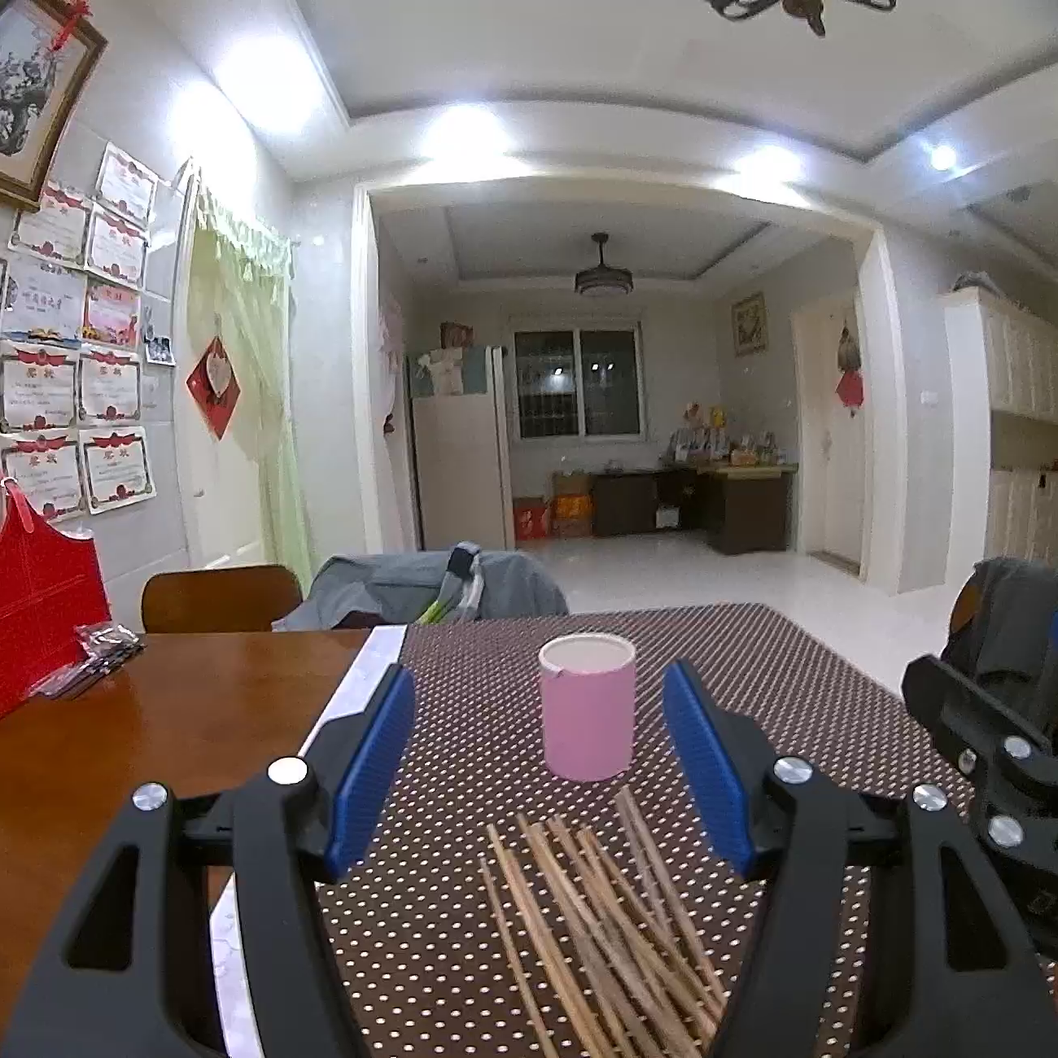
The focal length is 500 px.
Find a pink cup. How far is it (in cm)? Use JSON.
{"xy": [579, 674], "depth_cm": 36.3}
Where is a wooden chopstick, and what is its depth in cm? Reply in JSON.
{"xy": [512, 953], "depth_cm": 22.3}
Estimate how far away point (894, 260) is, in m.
2.16
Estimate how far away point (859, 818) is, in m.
0.06
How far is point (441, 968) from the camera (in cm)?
21.0
